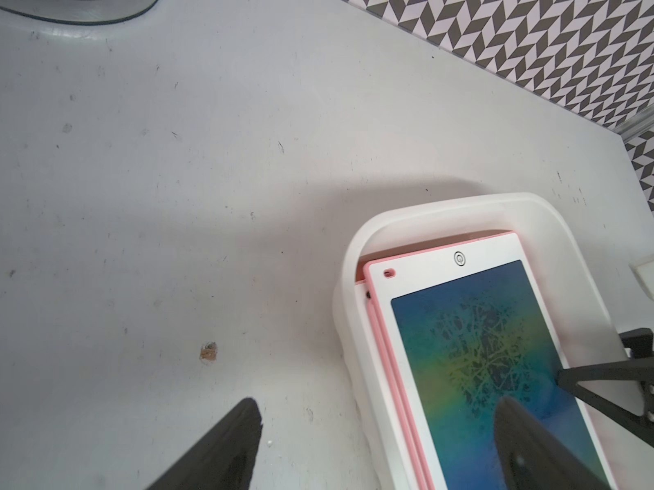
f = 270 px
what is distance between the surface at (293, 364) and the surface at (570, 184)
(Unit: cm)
53.9
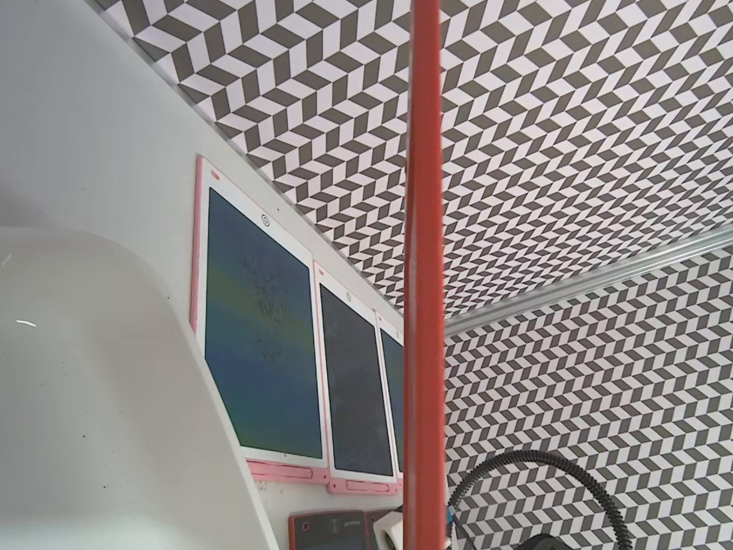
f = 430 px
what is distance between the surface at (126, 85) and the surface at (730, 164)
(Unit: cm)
84.5
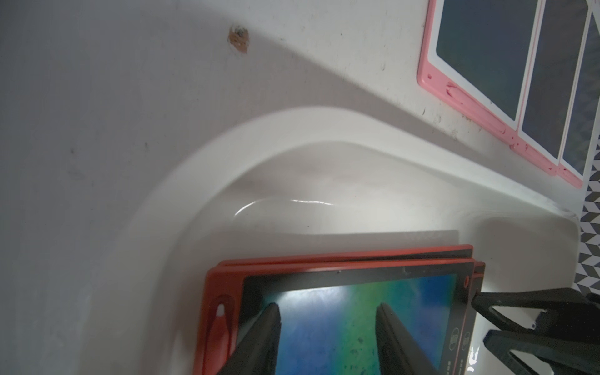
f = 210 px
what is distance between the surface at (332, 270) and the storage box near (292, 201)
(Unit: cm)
4.3
